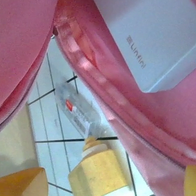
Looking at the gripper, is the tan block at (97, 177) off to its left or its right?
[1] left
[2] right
1
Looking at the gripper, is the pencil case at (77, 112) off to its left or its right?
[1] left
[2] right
1
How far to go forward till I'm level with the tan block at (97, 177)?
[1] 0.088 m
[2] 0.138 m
2
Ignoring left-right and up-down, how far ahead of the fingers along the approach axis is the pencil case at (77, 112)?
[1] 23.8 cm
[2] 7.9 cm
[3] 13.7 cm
1
